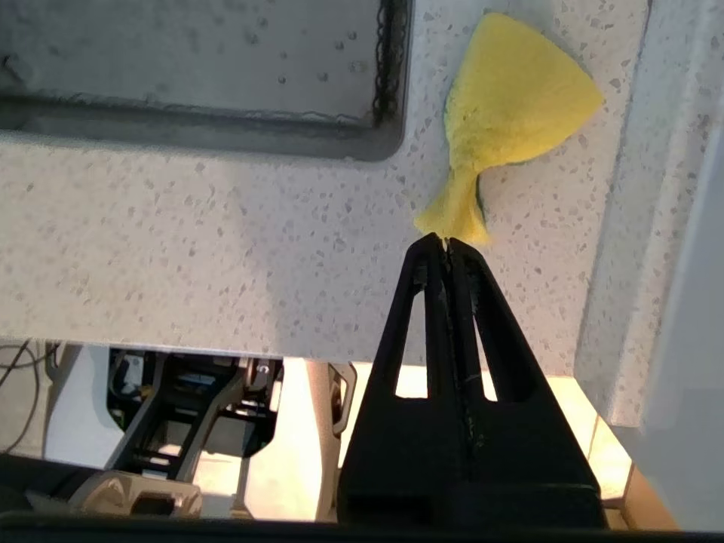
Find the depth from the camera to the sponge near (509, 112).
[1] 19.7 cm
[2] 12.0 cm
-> 1
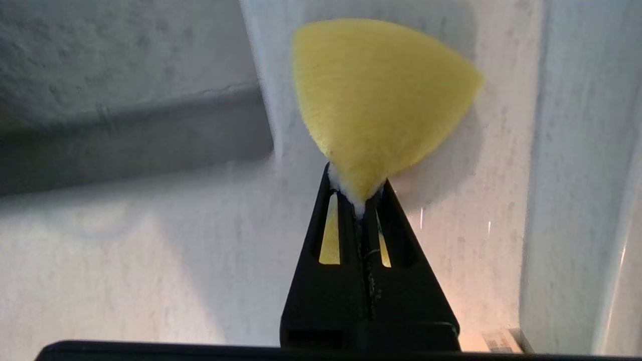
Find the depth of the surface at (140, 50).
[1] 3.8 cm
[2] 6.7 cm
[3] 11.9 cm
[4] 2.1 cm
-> 3
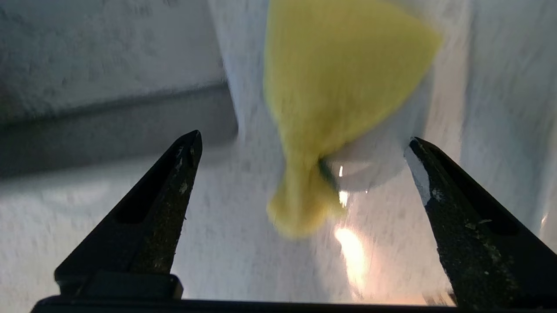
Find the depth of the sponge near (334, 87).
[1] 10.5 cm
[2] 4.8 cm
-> 1
